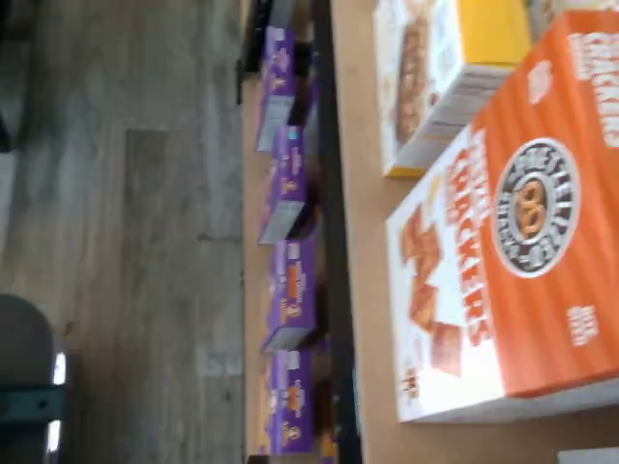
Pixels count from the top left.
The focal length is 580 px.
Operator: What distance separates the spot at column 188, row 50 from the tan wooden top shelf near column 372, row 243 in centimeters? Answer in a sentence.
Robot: It comes to 103.8 cm.
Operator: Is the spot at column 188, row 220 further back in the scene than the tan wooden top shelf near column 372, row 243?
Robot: Yep.
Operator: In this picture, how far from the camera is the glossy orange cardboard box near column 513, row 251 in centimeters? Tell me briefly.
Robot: Somewhere near 24.7 cm.
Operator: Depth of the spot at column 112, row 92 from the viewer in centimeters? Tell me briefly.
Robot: Looks like 121.7 cm.
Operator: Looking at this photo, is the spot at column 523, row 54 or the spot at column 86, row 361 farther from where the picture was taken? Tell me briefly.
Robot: The spot at column 86, row 361, I'd say.
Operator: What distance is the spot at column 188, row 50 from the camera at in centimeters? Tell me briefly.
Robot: Somewhere near 129.8 cm.
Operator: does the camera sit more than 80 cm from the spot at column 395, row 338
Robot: Nope.
